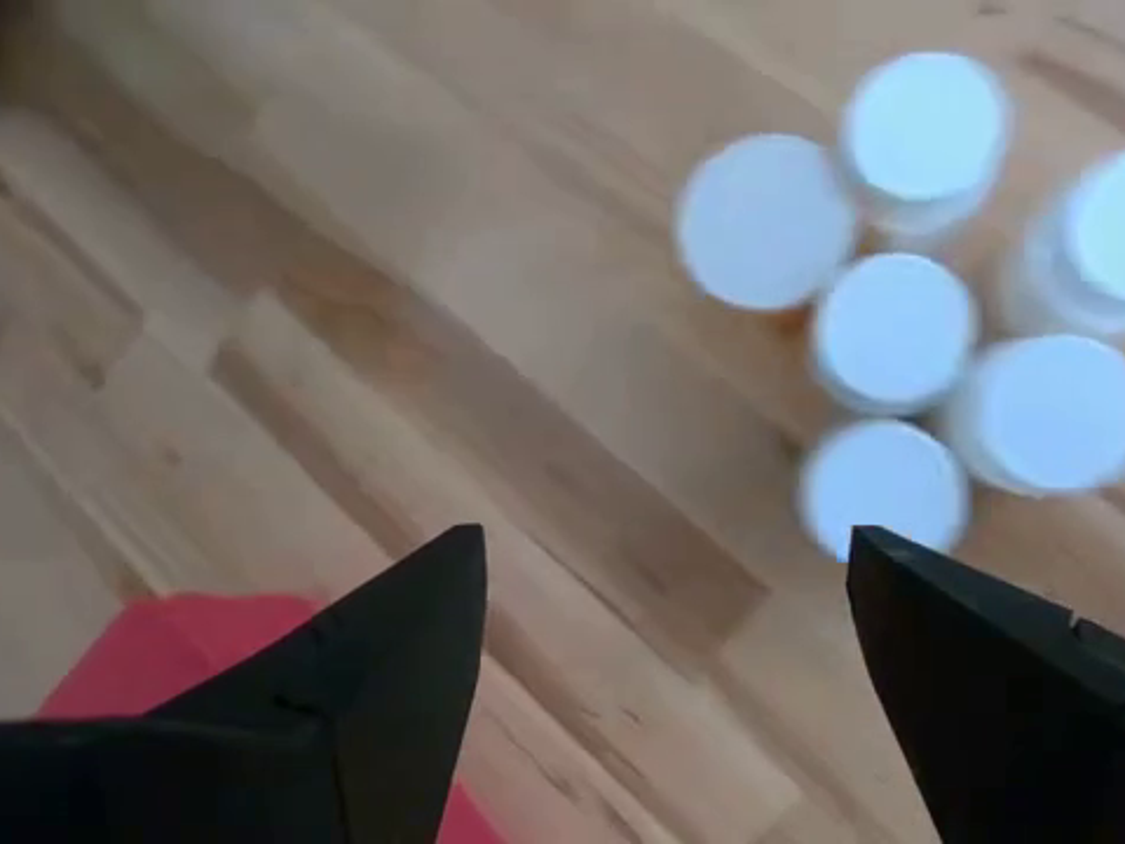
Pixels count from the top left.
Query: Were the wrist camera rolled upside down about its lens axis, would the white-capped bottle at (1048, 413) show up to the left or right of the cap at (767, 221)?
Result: left
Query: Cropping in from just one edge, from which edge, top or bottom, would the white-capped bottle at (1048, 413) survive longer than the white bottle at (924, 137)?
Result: top
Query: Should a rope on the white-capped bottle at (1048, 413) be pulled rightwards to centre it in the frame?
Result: no
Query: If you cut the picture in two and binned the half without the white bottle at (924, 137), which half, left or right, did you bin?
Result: left
